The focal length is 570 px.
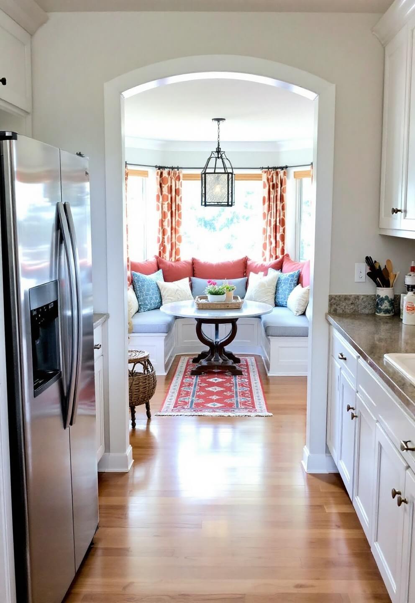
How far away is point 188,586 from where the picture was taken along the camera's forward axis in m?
2.26

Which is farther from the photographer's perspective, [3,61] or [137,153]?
[137,153]

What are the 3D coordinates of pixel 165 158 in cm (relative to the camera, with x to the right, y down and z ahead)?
(-55, -188, 747)

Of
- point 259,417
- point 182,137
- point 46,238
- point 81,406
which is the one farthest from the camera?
point 182,137

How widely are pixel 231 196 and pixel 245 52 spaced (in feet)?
8.95

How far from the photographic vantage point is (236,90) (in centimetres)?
454

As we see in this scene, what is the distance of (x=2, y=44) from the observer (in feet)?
8.82

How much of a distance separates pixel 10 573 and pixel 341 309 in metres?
2.20

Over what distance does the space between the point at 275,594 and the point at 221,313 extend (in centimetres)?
338

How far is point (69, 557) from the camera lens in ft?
7.14

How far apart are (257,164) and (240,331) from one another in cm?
239

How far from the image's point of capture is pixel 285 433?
13.1 feet

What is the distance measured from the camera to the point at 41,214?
6.23 feet

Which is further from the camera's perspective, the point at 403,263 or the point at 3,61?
the point at 403,263

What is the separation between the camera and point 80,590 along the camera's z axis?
2.24 m

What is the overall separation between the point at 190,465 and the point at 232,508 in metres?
0.60

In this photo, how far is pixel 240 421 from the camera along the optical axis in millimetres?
4285

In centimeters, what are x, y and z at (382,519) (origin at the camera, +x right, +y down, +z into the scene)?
(64, 79, 207)

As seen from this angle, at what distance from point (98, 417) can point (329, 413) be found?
1312 mm

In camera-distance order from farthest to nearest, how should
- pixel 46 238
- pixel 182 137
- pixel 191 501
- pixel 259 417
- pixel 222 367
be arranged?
1. pixel 182 137
2. pixel 222 367
3. pixel 259 417
4. pixel 191 501
5. pixel 46 238

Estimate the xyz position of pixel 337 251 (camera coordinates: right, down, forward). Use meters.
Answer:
(0.75, -0.29, 3.25)

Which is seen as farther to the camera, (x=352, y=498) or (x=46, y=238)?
(x=352, y=498)

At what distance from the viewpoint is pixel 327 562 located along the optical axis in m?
2.43
